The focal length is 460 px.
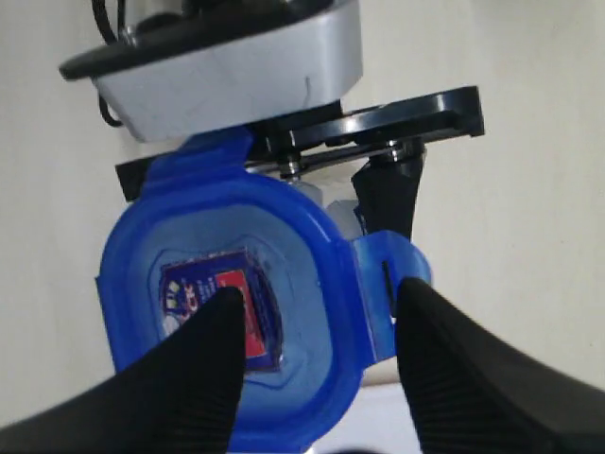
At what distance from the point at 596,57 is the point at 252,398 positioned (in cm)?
38.0

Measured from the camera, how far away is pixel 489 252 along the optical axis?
352mm

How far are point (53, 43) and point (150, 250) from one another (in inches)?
8.60

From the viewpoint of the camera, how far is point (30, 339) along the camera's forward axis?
294mm

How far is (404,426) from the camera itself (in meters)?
0.338

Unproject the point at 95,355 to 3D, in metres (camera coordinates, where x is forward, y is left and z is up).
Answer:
(0.301, 0.132, -0.093)

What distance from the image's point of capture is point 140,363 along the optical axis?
7.9cm

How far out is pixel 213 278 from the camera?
14.2 cm

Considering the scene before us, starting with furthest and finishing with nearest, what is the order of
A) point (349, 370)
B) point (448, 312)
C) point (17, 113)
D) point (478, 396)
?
point (17, 113)
point (349, 370)
point (448, 312)
point (478, 396)

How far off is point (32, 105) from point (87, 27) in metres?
0.060

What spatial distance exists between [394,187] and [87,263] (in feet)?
0.715

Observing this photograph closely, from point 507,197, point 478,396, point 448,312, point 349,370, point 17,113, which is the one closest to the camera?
point 478,396

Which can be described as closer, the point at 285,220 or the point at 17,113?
the point at 285,220

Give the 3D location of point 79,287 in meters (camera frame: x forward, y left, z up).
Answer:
(0.298, 0.141, -0.050)

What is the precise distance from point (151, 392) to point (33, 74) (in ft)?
0.953

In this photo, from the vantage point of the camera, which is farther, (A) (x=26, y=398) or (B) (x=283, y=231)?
(A) (x=26, y=398)

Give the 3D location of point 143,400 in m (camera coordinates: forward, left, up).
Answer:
(0.065, 0.022, -0.027)

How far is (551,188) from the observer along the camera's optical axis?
362 mm

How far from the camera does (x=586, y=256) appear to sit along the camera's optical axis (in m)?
0.368

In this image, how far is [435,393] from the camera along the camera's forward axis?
90 mm

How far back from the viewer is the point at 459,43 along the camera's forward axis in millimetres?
348

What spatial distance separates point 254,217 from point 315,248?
2.1cm

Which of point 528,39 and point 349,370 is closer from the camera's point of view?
point 349,370
